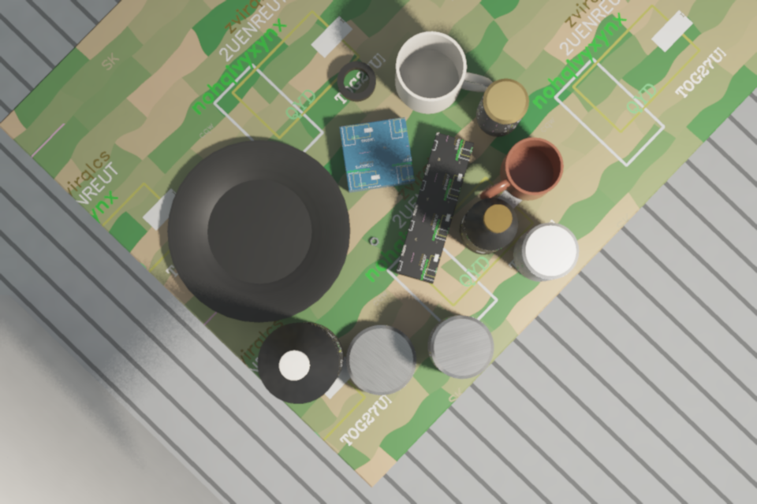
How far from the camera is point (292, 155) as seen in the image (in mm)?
1881

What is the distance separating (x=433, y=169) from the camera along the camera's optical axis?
6.087ft

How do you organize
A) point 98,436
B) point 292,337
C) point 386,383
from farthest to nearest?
1. point 98,436
2. point 386,383
3. point 292,337

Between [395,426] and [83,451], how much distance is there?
580 millimetres

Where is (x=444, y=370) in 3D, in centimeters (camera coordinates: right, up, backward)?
(7.6, -13.8, -177.4)

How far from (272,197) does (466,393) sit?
1007 mm

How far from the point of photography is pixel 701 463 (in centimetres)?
279.0

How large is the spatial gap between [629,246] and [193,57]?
1163 millimetres

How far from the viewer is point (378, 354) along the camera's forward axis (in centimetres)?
184.9

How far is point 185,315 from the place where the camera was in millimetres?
2802

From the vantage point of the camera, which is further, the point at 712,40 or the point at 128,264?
the point at 128,264

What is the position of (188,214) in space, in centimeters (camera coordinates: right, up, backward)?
(-23.3, 4.6, -188.0)

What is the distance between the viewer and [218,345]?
9.185 ft

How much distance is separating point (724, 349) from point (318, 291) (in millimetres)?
1171

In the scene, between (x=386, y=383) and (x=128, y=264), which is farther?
(x=128, y=264)

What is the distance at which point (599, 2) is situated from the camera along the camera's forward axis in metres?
1.903

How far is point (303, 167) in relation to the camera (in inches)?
74.08
